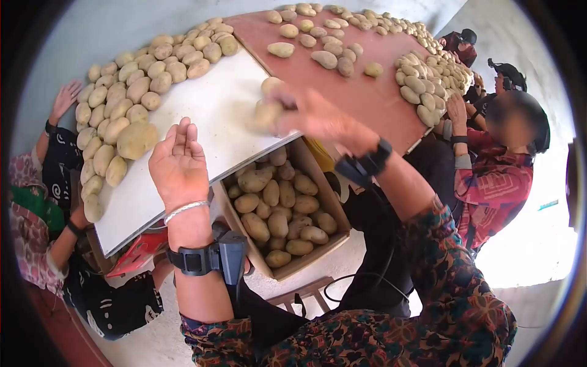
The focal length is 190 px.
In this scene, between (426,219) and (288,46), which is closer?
(426,219)

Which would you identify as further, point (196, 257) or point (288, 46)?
point (288, 46)

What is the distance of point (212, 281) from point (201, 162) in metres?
0.169

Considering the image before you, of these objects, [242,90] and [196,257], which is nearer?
[196,257]

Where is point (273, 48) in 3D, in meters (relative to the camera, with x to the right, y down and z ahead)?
(-0.056, -0.373, 0.406)

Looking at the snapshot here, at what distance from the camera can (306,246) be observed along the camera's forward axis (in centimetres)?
55.1

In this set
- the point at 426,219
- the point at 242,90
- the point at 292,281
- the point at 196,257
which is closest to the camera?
the point at 196,257

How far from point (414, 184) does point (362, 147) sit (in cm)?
9.4

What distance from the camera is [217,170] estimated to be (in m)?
0.346

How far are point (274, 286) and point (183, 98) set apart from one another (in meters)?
0.712

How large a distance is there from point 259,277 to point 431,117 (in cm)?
87.5

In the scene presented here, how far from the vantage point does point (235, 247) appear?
20.6 centimetres

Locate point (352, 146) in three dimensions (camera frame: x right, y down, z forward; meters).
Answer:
(0.080, -0.054, 0.243)

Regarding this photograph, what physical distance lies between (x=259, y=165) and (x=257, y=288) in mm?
477

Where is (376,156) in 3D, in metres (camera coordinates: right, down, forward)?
(0.111, -0.039, 0.235)

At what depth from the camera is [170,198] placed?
176 millimetres

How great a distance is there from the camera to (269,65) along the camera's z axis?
1.439 ft

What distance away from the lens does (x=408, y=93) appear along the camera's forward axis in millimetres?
503

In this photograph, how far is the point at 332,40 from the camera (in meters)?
0.472

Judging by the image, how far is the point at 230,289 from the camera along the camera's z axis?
0.235m

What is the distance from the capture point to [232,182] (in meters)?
0.574

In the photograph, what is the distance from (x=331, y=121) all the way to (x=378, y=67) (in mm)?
459

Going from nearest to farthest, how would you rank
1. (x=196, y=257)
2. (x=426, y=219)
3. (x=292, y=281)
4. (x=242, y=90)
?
1. (x=196, y=257)
2. (x=426, y=219)
3. (x=242, y=90)
4. (x=292, y=281)
